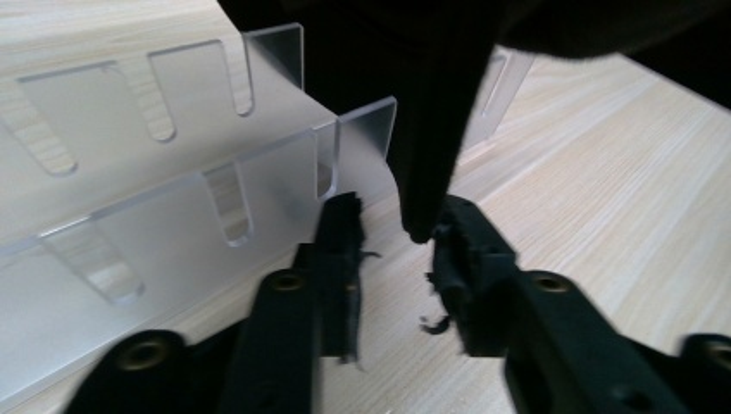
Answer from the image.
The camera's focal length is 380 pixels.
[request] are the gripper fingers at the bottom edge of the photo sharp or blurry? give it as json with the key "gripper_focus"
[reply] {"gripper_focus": "blurry"}
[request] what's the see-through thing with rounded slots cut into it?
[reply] a clear plastic slotted rack
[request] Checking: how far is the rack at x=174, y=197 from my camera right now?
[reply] Roughly 0.100 m from the viewpoint.
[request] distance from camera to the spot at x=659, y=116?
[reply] Somewhere near 0.318 m.
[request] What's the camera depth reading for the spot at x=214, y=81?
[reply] About 0.160 m from the camera.
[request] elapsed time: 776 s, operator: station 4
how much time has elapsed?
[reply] 776 s
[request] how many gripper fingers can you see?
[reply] there are two gripper fingers in view.
